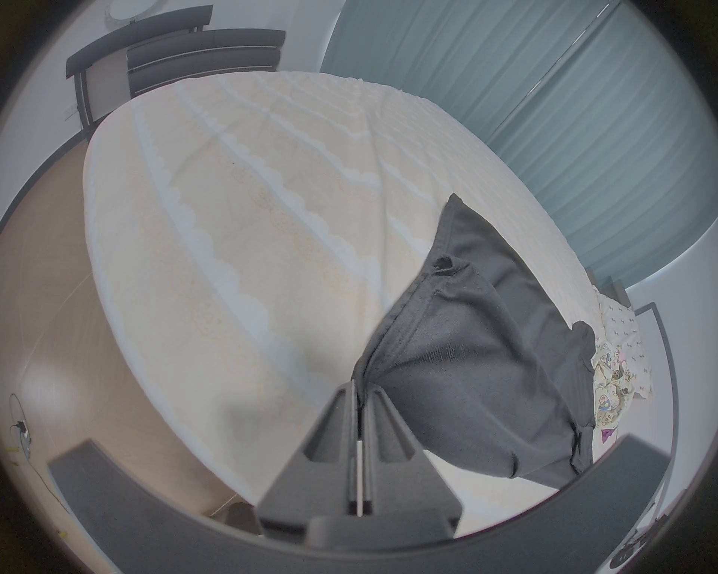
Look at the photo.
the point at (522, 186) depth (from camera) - 71 cm.
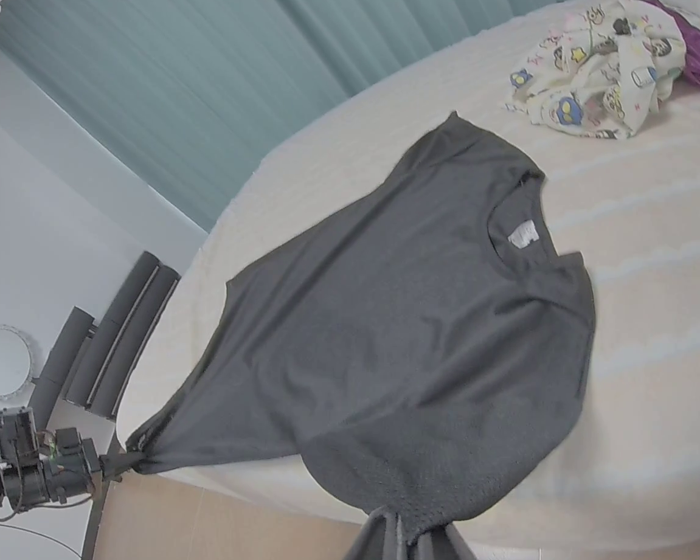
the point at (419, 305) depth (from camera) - 30 cm.
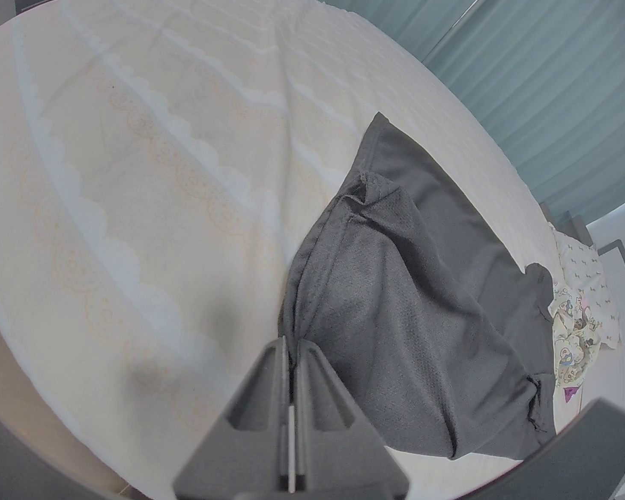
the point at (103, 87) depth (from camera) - 9 cm.
